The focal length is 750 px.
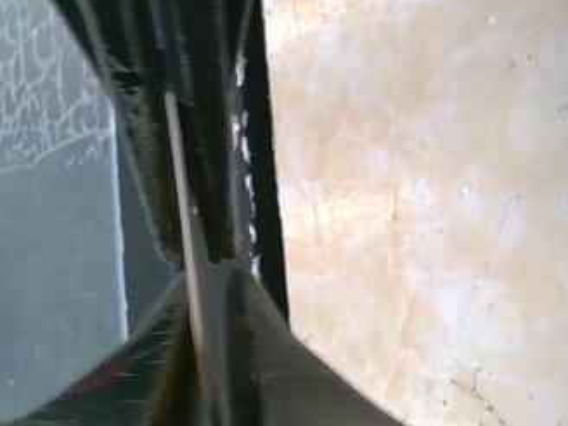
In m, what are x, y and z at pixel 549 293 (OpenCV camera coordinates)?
(0.078, 0.024, 0.227)

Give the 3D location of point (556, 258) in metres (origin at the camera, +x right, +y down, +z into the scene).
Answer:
(0.079, 0.013, 0.225)

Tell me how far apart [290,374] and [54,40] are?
0.449 meters

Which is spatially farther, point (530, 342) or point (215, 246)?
point (530, 342)

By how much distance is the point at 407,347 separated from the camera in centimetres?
27.1

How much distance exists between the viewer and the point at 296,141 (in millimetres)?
315

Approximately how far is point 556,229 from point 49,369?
15.22 inches

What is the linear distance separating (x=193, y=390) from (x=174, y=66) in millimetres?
43

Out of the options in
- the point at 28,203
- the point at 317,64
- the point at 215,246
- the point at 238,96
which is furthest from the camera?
the point at 28,203

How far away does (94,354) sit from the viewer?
0.455 m

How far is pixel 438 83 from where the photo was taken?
0.256 m

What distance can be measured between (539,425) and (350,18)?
15.8 centimetres

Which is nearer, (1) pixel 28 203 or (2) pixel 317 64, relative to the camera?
(2) pixel 317 64

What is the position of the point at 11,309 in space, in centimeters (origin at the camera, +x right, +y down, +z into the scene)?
(-20.9, 7.3, 56.4)

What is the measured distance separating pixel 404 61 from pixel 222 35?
0.578ft

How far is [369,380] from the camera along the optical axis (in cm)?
28.6

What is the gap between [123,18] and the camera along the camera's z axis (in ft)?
0.319

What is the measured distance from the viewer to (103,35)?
0.323 ft

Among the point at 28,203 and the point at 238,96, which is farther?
the point at 28,203

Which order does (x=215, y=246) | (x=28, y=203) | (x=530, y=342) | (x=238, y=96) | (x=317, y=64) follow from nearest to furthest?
(x=215, y=246)
(x=530, y=342)
(x=317, y=64)
(x=238, y=96)
(x=28, y=203)

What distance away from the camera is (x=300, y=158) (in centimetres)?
31.3

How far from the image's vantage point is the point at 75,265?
1.550 ft

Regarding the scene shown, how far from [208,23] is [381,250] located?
190 mm
